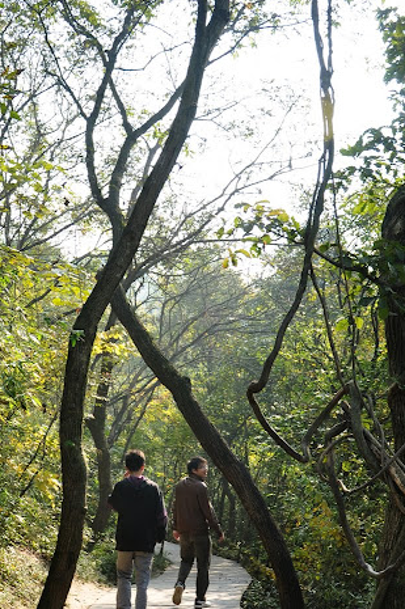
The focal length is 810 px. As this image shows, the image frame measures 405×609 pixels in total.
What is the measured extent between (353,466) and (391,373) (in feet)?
11.6

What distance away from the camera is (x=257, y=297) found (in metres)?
27.2

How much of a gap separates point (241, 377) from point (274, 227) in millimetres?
19645

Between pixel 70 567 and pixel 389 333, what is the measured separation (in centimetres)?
324

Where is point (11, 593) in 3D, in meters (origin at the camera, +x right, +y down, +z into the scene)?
(-2.13, 3.23, 8.92)

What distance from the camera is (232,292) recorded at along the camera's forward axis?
101 feet

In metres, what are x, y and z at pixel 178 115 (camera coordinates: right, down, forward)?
(-0.22, -1.73, 7.48)

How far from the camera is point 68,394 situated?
273 inches

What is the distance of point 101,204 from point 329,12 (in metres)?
8.67

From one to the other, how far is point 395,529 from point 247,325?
67.1 ft

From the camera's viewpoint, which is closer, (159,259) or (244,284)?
(159,259)

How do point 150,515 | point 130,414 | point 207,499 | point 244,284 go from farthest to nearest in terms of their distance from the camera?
point 244,284, point 130,414, point 207,499, point 150,515

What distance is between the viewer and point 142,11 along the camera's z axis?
13500 millimetres

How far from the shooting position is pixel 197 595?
10345mm

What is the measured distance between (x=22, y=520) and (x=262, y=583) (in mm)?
5129

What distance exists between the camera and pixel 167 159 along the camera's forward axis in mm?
7312

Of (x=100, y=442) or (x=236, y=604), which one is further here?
(x=100, y=442)

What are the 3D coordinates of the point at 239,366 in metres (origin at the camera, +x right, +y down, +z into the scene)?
(1.08, 1.82, 24.05)

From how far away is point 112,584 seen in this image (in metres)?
13.6

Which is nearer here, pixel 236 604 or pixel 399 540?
pixel 399 540

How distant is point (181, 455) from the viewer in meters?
23.6

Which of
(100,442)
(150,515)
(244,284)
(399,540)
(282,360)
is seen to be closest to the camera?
(399,540)

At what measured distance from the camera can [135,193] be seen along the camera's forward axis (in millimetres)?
19158
